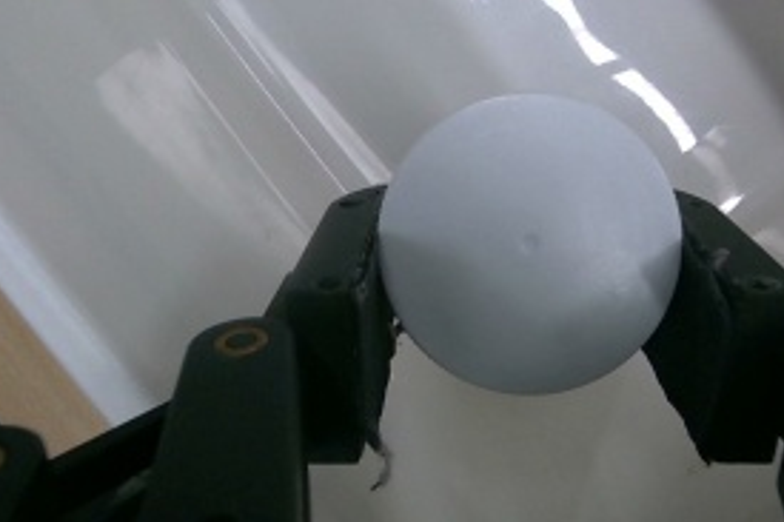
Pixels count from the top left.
Question: I'm about to grab the white ball. How wide is it in cm? No need to be exact. Write numbers in words.
Answer: four centimetres

